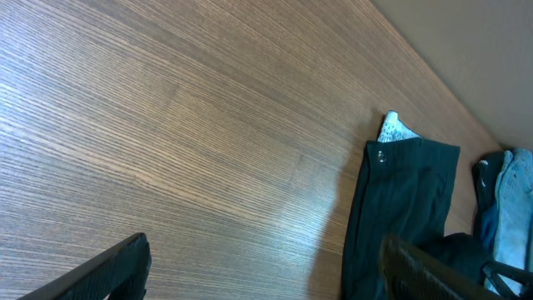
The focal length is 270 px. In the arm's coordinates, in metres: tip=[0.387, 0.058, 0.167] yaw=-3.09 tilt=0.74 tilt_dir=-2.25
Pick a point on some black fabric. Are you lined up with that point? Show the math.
Black fabric: pixel (402, 197)
Where the gripper would land if it went straight down: (163, 197)
Gap right in the picture ≈ 0.362 m
Gap up in the picture ≈ -0.016 m
Picture right, in the arm's axes = (cos(yaw), sin(yaw)) = (cos(-3.09), sin(-3.09)) = (-0.999, -0.052)
Picture up, in the arm's axes = (-sin(yaw), cos(yaw)) = (0.052, -0.999)
Move = gap right × picture right + gap up × picture up = 0.362 × (-0.999, -0.052) + (-0.016) × (0.052, -0.999) = (-0.362, -0.003) m
Goal = tip + move = (0.387, 0.058) + (-0.362, -0.003) = (0.025, 0.055) m
Length of the move = √((-0.362)² + (-0.003)²) = 0.362 m
Lined up (within 0.02 m)? 0.362 ≥ 0.02, so no
